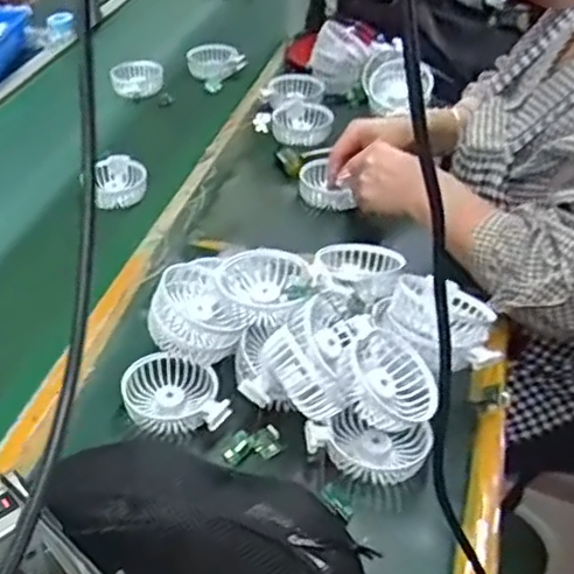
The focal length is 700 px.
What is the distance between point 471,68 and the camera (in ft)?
3.773

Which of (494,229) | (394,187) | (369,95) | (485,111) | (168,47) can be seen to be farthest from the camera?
(168,47)

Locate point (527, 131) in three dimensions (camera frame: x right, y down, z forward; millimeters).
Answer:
(231, -146, 767)

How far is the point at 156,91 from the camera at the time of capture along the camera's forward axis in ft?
3.900

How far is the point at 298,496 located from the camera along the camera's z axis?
1.845ft

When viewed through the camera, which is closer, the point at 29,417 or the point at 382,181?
the point at 29,417

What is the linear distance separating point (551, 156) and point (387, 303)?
0.206 meters

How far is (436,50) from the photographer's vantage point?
119.0 centimetres

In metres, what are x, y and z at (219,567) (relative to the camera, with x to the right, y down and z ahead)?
(-0.047, 0.201, 0.475)

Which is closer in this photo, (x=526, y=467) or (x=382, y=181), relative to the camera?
(x=382, y=181)

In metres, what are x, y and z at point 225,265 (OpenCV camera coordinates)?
(-0.059, -0.018, 0.664)

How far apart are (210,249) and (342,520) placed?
16.38 inches

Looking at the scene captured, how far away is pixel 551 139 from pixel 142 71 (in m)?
0.699

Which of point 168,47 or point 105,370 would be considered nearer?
point 105,370

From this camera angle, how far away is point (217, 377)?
65.0cm

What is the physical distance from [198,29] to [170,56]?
0.353ft

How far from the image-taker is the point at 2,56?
48.34 inches

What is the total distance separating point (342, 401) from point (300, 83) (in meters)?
0.686

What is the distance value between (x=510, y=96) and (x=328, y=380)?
1.507 ft

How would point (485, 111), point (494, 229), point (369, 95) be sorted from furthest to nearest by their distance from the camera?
point (369, 95), point (485, 111), point (494, 229)

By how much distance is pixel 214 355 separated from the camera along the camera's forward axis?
64.9 centimetres

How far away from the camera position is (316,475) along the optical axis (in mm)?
605

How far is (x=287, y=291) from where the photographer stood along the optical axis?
641 mm
